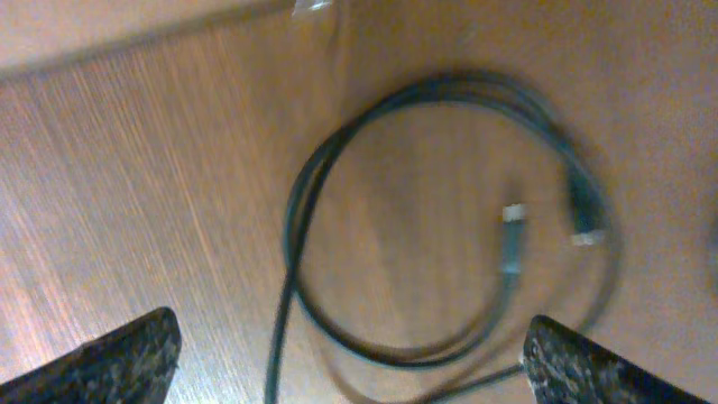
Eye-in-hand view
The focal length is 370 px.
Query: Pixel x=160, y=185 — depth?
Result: About 209 mm from the camera.
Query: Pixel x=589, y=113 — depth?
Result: About 225 mm from the camera.
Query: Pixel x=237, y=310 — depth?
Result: About 223 mm from the camera.
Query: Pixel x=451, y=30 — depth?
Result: About 211 mm from the camera.
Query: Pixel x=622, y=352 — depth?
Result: About 250 mm from the camera.
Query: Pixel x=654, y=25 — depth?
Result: About 221 mm from the camera.
